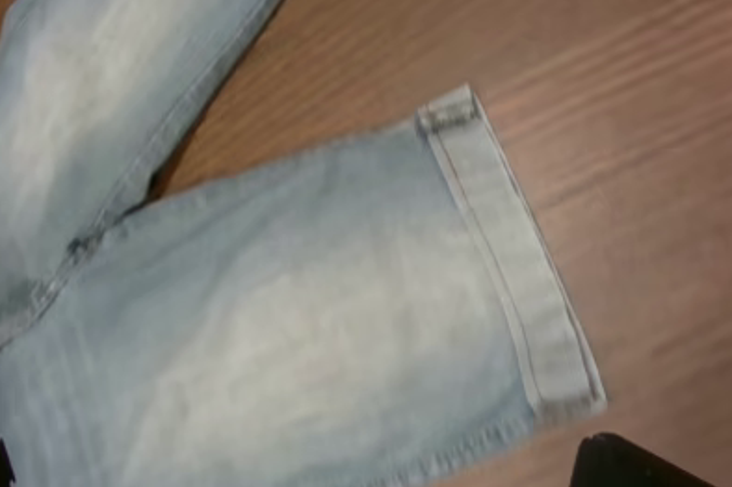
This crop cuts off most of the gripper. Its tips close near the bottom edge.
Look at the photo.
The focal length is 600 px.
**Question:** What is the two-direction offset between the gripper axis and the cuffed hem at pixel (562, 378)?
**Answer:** It's 14.7 cm right and 13.2 cm down in the gripper's frame.

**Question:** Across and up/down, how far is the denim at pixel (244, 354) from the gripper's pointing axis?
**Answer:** To center the denim at pixel (244, 354) on the tool axis, the gripper moves 3.3 cm left and 16.8 cm down.

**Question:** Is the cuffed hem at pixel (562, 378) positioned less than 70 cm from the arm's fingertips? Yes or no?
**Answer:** Yes.

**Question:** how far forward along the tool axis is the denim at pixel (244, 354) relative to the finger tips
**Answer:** The denim at pixel (244, 354): 27.1 cm.

